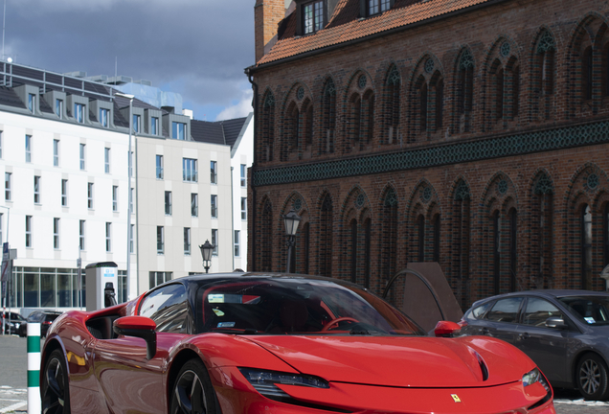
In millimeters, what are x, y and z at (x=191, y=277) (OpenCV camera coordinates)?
(-746, 462, 6188)

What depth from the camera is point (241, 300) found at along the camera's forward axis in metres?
5.66

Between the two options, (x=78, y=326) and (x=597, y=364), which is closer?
(x=78, y=326)

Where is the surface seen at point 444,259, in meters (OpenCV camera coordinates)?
(4.34, 1.61, 29.11)

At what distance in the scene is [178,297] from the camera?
587 centimetres

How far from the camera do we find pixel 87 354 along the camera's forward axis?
21.6ft

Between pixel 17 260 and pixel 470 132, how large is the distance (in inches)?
1564

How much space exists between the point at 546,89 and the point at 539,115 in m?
0.74

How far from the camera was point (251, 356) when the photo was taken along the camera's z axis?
4.60m

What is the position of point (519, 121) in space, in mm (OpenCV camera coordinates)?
(6118, -2439, 26797)

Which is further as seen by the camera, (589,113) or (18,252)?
(18,252)

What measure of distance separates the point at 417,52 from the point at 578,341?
761 inches

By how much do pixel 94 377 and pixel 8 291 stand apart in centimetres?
5347

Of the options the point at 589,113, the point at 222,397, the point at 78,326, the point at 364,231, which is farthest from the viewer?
the point at 364,231

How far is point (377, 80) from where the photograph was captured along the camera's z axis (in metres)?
32.0

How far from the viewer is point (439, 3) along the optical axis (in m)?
29.9

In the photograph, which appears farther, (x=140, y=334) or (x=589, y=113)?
(x=589, y=113)

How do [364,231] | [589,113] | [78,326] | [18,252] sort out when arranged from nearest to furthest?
[78,326]
[589,113]
[364,231]
[18,252]

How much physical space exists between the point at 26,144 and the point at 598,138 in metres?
44.7

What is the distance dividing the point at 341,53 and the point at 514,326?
21.3m

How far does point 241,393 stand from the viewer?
4.41 metres

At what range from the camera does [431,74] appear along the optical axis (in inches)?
1184

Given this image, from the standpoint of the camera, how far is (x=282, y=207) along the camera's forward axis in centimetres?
3594
